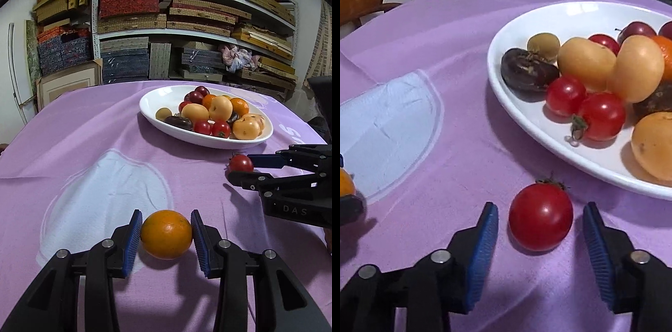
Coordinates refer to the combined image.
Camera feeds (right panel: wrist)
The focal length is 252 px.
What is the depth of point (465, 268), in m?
0.075
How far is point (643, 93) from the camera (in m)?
0.143
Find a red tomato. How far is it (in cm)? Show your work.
Location: (540, 216)
Endpoints: (526, 186), (555, 247)
Size in pixels = sqrt((555 - 526)^2 + (247 - 186)^2) = 68 px
True size ≈ 3.2 cm
Depth = focal length * true size / size in pixels = 252 * 3.2 / 68 = 11.9 cm
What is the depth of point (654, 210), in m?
0.136
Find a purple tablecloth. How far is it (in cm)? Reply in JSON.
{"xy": [461, 107], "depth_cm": 19.3}
